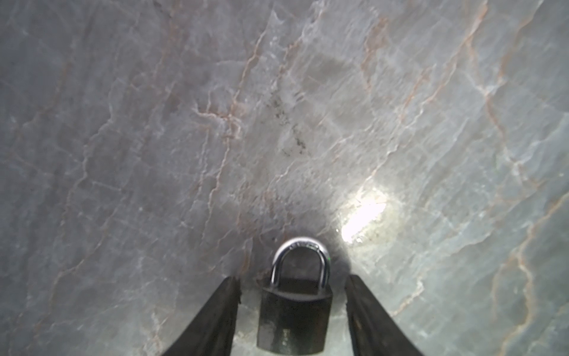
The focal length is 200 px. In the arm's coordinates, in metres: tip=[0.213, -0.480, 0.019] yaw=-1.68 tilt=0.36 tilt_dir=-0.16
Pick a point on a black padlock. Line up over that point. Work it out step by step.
Black padlock: pixel (295, 300)
Going straight down, the gripper lands at: (286, 291)
Gap right in the image ~ 0.004 m
Gap up in the image ~ 0.001 m
Image right, in the arm's axes = (cos(yaw), sin(yaw)) = (cos(-1.68), sin(-1.68)) = (-0.109, -0.994)
Image up, in the arm's axes = (-sin(yaw), cos(yaw)) = (0.994, -0.109)
Move = gap right * image right + gap up * image up = 0.004 * (-0.109, -0.994) + 0.001 * (0.994, -0.109) = (0.001, -0.004) m
New position = tip + move = (0.213, -0.480) + (0.001, -0.004) = (0.214, -0.484) m
Distance to move = sqrt(0.001**2 + (-0.004)**2) = 0.004 m
Lined up to begin with (within 0.02 m)? 0.004 < 0.02, so yes
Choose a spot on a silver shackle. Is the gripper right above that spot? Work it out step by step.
Silver shackle: pixel (303, 241)
Going straight down, the gripper lands at: (286, 291)
Gap right in the image ~ 0.008 m
Gap up in the image ~ 0.024 m
Image right, in the arm's axes = (cos(yaw), sin(yaw)) = (cos(-1.68), sin(-1.68)) = (-0.109, -0.994)
Image up, in the arm's axes = (-sin(yaw), cos(yaw)) = (0.994, -0.109)
Move = gap right * image right + gap up * image up = 0.008 * (-0.109, -0.994) + 0.024 * (0.994, -0.109) = (0.023, -0.011) m
New position = tip + move = (0.213, -0.480) + (0.023, -0.011) = (0.236, -0.491) m
Distance to move = sqrt(0.023**2 + (-0.011)**2) = 0.025 m
Lined up (within 0.02 m)? 0.025 >= 0.02, so no
